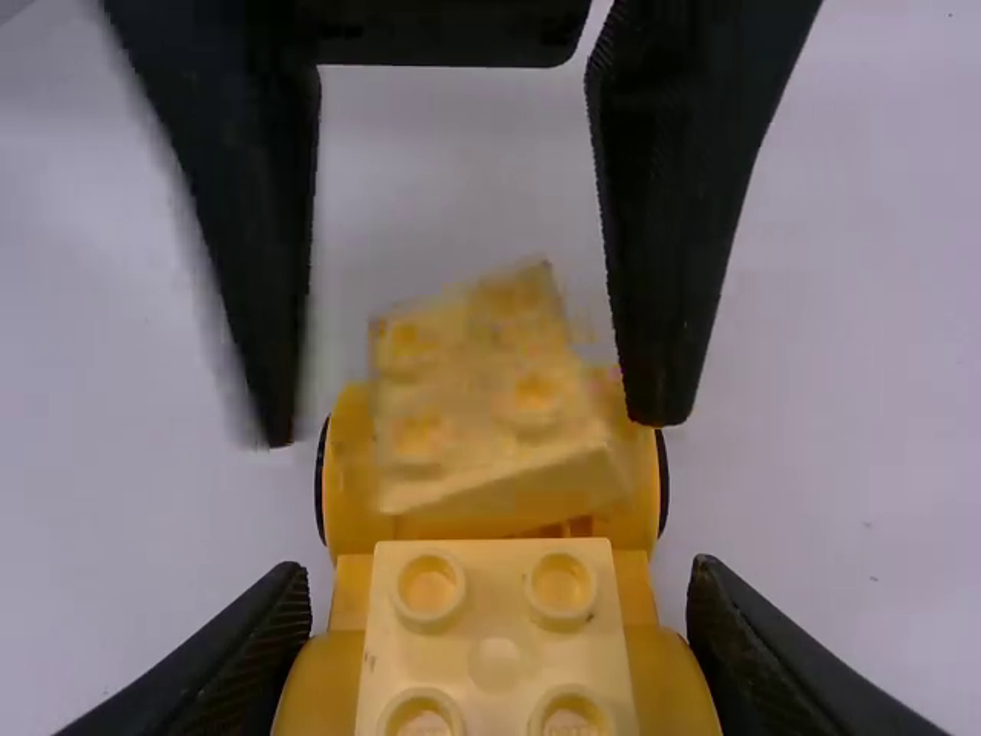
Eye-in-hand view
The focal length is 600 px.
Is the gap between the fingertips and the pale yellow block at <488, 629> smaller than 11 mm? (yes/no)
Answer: No
